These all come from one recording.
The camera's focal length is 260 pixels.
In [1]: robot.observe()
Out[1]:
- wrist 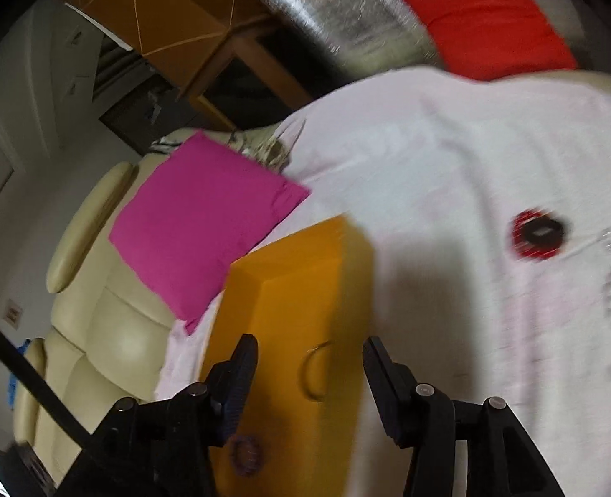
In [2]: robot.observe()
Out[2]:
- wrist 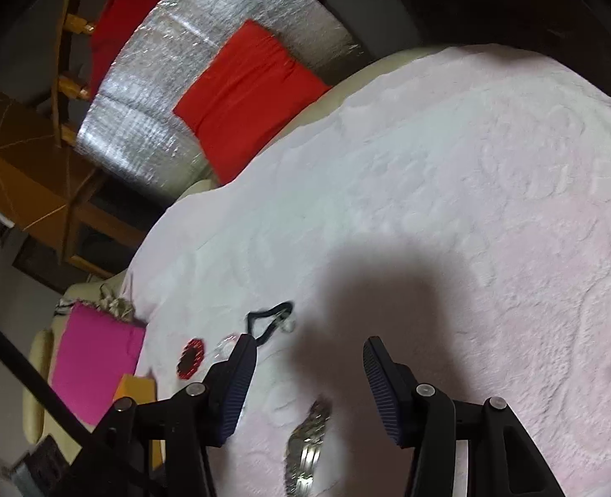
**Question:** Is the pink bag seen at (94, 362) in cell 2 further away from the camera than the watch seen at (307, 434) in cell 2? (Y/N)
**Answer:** Y

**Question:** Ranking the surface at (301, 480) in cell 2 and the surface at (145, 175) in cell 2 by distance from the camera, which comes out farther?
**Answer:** Probably the surface at (145, 175) in cell 2.

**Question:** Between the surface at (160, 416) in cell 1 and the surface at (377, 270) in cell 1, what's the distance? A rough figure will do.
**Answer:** I'd say 0.24 meters.

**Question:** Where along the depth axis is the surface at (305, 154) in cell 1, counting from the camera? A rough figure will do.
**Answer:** Approximately 0.56 meters.

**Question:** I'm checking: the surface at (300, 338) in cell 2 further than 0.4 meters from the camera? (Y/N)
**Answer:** N

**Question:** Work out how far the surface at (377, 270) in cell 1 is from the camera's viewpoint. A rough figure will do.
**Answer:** That's 0.26 meters.

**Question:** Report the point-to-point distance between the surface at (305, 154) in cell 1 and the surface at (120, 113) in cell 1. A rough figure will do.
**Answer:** I'd say 4.73 meters.

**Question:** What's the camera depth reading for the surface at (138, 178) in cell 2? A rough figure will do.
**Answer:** I'd estimate 0.91 meters.

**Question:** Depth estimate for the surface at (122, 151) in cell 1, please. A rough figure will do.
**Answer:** 3.29 meters from the camera.

